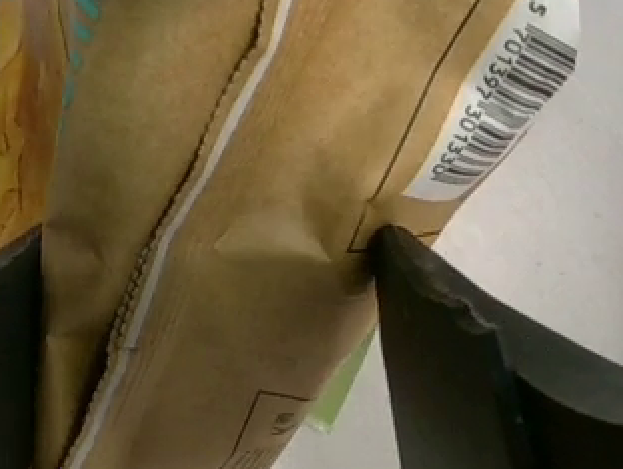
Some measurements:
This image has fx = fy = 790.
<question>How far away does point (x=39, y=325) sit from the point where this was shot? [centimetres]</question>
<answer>About 12.8 centimetres from the camera.</answer>
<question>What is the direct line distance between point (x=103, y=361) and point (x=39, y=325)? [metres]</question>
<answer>approx 0.012 metres</answer>
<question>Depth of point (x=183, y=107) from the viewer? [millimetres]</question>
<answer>Close to 114 millimetres.</answer>
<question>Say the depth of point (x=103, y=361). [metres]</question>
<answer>It's about 0.128 metres away.</answer>
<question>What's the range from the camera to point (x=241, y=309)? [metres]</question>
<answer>0.136 metres.</answer>
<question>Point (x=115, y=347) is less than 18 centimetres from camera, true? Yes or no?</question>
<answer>yes</answer>
